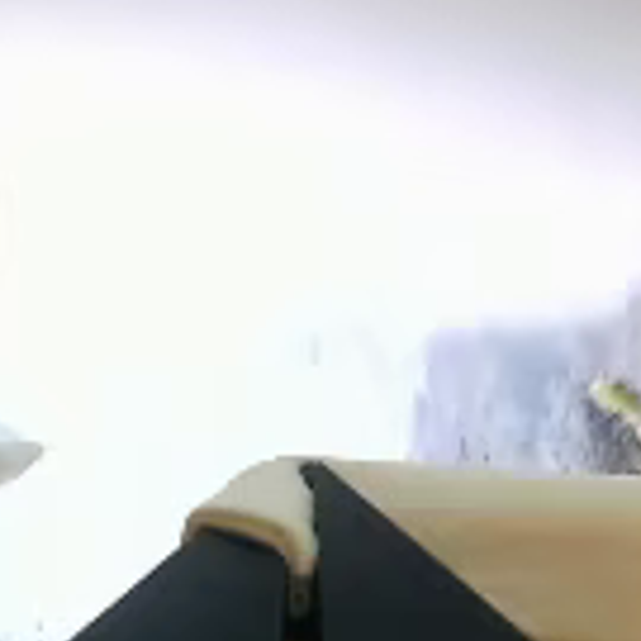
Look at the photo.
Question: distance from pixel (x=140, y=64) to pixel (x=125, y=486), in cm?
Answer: 25.1 centimetres

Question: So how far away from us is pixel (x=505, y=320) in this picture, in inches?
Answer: 24.0 inches

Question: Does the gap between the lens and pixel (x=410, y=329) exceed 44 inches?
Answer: no

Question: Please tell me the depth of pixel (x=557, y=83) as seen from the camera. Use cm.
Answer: 69.1 centimetres

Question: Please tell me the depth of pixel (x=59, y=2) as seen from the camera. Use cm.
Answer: 65.3 centimetres

